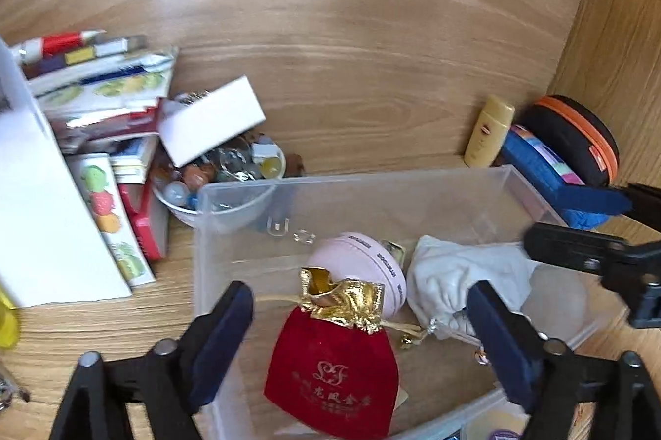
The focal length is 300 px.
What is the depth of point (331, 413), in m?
0.127
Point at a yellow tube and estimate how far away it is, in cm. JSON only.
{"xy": [486, 131], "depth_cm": 35.2}
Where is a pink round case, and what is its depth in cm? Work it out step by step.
Position in the image: (362, 263)
Opposite edges: (324, 242), (406, 296)
Size in the image = √((406 − 324)² + (296 − 242)²) = 98 px
Real size ≈ 5.7 cm
Distance from the camera = focal length × real size ÷ size in the image = 300 × 5.7 ÷ 98 = 17.4 cm
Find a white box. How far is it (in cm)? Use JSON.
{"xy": [211, 127], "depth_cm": 17.8}
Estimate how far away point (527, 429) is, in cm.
4.2
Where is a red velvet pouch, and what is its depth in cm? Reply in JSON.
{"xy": [333, 378], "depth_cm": 12.5}
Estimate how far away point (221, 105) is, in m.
0.175
